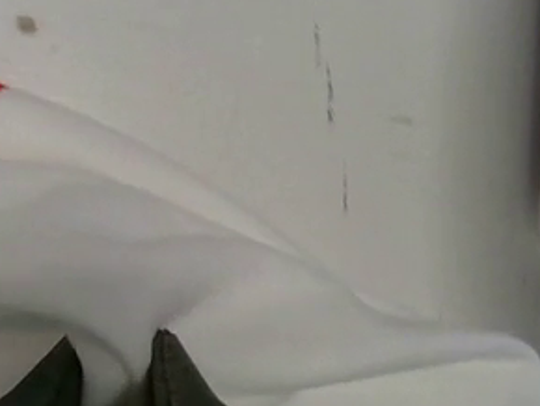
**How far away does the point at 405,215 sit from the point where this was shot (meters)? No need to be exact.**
0.29 meters.

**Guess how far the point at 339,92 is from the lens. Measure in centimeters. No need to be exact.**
28 centimeters.

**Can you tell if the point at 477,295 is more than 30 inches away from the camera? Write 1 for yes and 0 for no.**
0

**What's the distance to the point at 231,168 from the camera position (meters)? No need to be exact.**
0.26 meters.

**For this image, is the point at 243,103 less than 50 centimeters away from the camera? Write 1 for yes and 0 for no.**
1

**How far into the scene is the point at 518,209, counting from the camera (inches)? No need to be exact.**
12 inches.

